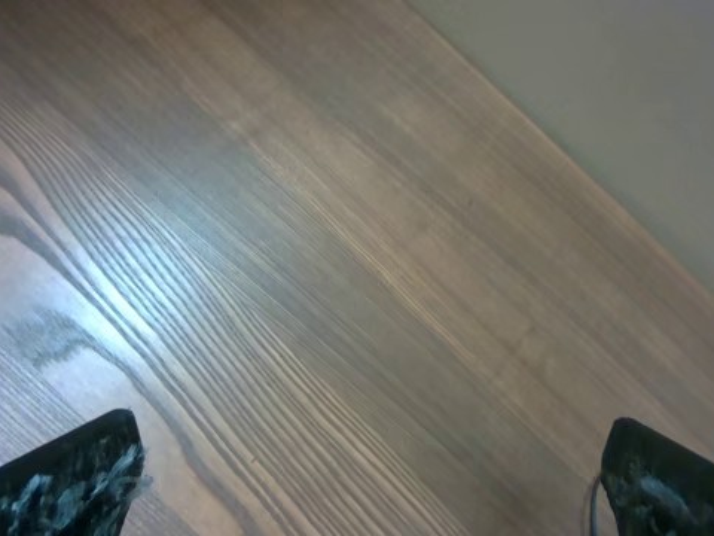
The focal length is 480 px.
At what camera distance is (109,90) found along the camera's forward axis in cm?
49.6

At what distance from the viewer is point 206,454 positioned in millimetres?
385

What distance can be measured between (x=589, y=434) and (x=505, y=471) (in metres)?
0.119

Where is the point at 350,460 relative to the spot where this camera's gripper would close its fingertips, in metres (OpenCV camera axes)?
(-0.009, 0.133, 0.322)

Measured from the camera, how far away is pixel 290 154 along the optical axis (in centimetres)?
53.4

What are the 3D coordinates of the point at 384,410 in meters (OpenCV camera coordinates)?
(0.026, 0.132, 0.446)

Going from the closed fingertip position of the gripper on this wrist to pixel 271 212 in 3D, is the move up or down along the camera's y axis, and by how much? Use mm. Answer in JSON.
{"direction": "up", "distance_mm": 91}

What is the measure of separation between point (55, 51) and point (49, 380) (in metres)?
0.335

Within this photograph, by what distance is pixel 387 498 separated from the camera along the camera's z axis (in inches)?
16.26

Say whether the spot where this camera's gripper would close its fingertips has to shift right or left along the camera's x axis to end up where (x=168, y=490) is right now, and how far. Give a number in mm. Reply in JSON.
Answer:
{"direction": "left", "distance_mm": 145}

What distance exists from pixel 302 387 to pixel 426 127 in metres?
0.372

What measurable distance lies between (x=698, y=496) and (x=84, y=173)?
50.3 cm

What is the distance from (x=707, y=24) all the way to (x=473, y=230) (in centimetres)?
34.0

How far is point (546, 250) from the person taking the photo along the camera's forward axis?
23.52 inches

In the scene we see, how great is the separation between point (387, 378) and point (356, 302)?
0.263ft

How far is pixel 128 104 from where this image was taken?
0.497 m

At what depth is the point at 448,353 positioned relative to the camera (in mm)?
492

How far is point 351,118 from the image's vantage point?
587 millimetres

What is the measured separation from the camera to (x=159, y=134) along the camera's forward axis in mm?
494

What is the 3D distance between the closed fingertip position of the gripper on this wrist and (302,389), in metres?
0.347

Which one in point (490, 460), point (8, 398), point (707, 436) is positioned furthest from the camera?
point (707, 436)

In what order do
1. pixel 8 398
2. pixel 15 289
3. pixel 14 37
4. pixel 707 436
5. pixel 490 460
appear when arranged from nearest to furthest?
pixel 8 398, pixel 15 289, pixel 490 460, pixel 14 37, pixel 707 436

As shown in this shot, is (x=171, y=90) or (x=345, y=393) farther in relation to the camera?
(x=171, y=90)

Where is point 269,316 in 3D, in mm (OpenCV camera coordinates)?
(-80, 45, 449)

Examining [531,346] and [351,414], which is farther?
[531,346]

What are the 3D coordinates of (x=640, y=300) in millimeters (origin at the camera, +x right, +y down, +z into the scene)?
(373, 42, 614)

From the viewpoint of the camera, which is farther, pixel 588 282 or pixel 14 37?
pixel 588 282
